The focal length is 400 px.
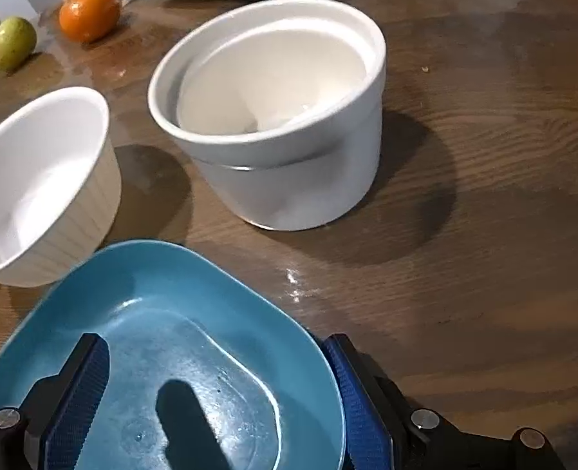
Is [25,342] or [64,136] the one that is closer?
[25,342]

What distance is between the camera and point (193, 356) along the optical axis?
13.3 cm

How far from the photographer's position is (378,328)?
131 millimetres

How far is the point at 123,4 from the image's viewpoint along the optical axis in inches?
13.50

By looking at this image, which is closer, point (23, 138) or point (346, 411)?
point (346, 411)

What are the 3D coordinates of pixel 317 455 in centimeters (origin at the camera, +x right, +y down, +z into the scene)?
(1.1, 6.3, 10.2)

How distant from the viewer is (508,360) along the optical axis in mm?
115

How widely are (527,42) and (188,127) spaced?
8.33 inches

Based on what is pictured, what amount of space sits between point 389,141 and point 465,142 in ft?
0.117

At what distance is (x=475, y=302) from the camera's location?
0.420 feet

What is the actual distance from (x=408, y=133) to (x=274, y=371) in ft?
0.389

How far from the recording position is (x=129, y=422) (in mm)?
124

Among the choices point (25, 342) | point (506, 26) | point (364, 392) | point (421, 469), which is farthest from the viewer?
point (506, 26)

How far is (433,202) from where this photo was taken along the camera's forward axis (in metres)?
0.152

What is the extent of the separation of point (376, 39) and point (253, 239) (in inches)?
3.53

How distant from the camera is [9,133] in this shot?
0.177 meters

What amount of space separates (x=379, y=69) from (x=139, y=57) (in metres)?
0.229

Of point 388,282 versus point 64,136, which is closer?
point 388,282

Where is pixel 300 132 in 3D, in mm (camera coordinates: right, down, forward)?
(4, -27, 102)

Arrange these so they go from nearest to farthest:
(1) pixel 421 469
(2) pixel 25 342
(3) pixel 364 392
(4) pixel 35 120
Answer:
(1) pixel 421 469 < (3) pixel 364 392 < (2) pixel 25 342 < (4) pixel 35 120

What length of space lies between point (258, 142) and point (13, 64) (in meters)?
0.403

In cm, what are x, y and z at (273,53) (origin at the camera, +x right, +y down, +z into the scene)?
(-0.4, -7.5, 15.4)

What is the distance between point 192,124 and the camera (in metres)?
0.140
